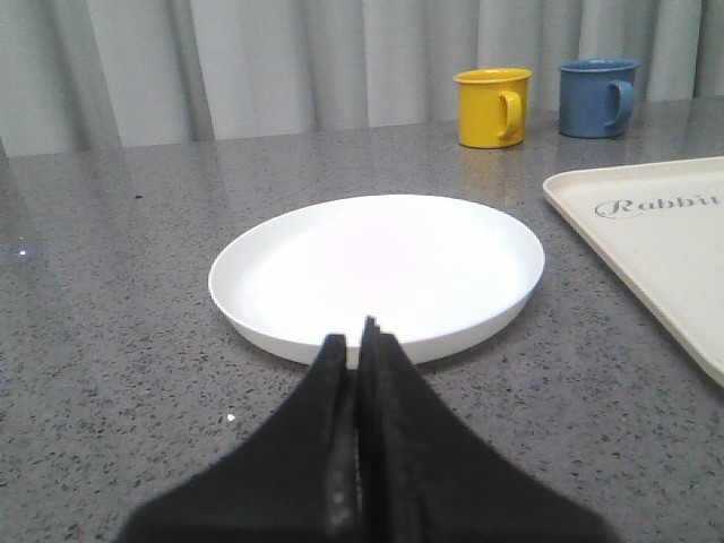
Calculate the distance from point (345, 360) to the white plate near (379, 270). Report lengths in mm. No need to be exact. About 226 millimetres
I need the actual distance from point (591, 456) to point (105, 204), not the on-screen one. Report lengths in mm. No need to be exact. About 459 millimetres
What's the as-the-crow-flies distance from point (365, 481) to point (95, 25)? Report lengths in mm. No need to be exact. About 698 millimetres
How far into the scene is the white plate near (379, 270), counting from the camera? Report lengths in mm. No need to be exact. About 336 millimetres
